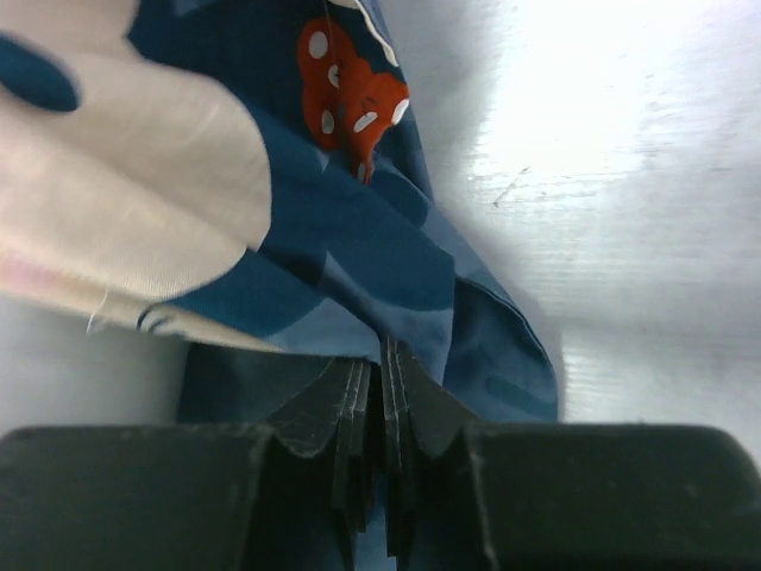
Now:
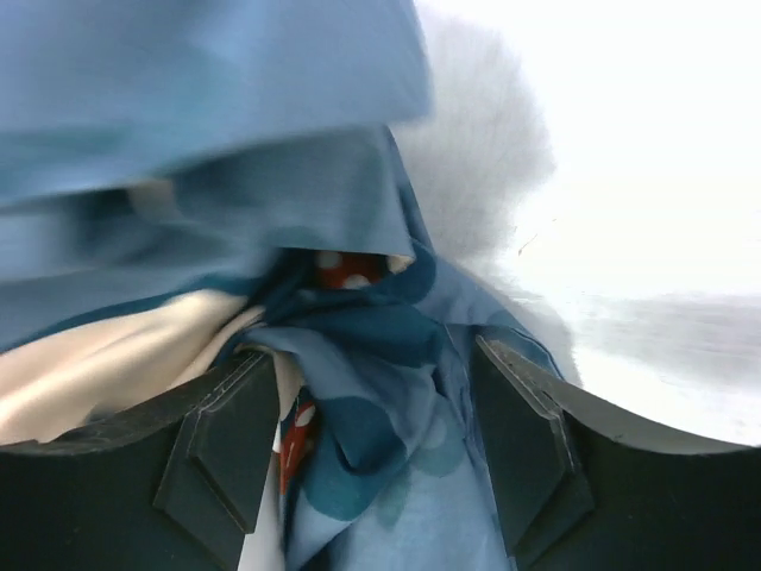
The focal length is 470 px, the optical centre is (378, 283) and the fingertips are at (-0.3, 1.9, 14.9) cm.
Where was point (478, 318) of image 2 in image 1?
[458, 270]
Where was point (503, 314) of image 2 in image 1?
[485, 275]
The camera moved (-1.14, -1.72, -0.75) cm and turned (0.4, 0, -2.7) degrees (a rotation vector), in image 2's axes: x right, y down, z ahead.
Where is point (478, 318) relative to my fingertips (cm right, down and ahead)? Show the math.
In image 1: (458, 270)
Lens distortion: small
Without the rotation = (458, 270) rotated by (-0.4, 0, 2.7) degrees = (458, 277)
Shift in y = 277 − 318 = -41 px
Pixels from centre = 277 − 283 = -6 px
Depth = (focal length × move down − pixels from centre × move ahead) ÷ shift = (470 × (-1.72) − (-6) × (-0.75)) ÷ (-41) = (-808.4 − 4.5) ÷ (-41) = -812.9 ÷ (-41) = 19.8 cm
Right of the camera = (x − centre x) × depth ÷ focal length = (478 − 378) × 19.8 ÷ 470 = 4.2 cm
Down from the camera = (y − centre y) × depth ÷ focal length = (318 − 283) × 19.8 ÷ 470 = 1.5 cm
Offset = (right, down, depth) − fingertips = (4.2, 1.5, 19.8) − (-0.3, 1.9, 14.9) = (4.5, -0.4, 4.9) cm
Between the fingers? no
